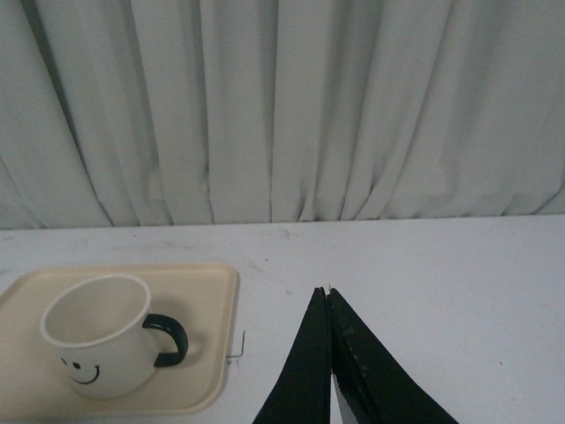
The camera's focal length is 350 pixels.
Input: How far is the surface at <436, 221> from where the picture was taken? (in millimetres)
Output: 624 millimetres
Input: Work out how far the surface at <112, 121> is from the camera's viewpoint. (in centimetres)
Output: 47.0 centimetres
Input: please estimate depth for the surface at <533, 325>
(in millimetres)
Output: 422 millimetres
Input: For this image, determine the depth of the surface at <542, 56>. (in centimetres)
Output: 45.3 centimetres
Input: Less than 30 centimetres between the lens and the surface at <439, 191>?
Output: no
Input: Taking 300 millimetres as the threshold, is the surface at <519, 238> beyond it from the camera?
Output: yes
